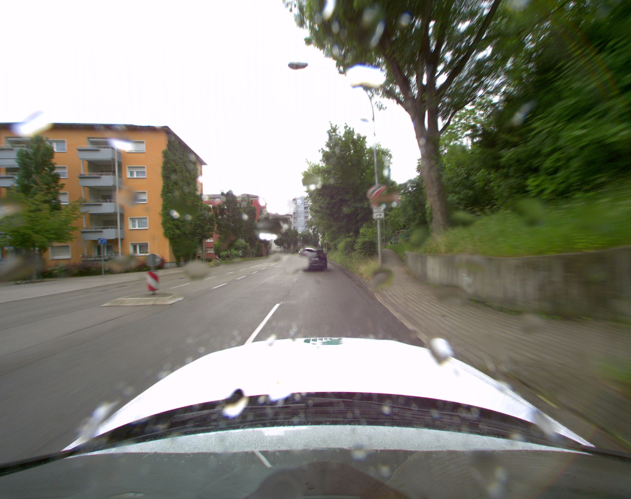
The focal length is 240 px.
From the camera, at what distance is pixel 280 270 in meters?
17.6

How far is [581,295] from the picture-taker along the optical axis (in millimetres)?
4056

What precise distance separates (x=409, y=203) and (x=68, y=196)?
3398cm

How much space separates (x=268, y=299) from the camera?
7.23 metres

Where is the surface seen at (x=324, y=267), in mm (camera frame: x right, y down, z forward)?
(317, 1342, 16600)

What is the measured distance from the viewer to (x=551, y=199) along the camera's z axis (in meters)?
6.73

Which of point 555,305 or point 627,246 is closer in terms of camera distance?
point 627,246

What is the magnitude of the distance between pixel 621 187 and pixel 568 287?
303 cm

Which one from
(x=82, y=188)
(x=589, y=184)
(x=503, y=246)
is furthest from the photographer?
(x=82, y=188)

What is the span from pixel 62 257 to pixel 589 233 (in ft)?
126

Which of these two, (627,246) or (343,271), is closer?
(627,246)

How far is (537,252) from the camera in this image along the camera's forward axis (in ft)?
15.0

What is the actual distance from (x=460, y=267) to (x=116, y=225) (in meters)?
33.7

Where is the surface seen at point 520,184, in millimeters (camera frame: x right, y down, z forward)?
(6764, -2130, 7967)

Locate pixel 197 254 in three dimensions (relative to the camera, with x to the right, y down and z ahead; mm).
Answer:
(-15465, 767, 29814)

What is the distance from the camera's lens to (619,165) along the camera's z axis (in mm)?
5413

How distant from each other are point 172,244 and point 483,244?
29264 millimetres

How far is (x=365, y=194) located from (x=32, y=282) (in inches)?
972

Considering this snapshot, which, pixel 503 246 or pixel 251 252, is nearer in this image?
pixel 503 246

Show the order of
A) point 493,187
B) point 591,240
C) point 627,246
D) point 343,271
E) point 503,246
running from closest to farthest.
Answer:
point 627,246, point 591,240, point 503,246, point 493,187, point 343,271

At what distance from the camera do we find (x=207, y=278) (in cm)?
1318

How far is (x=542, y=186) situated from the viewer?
6.90m

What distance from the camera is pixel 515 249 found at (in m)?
4.88
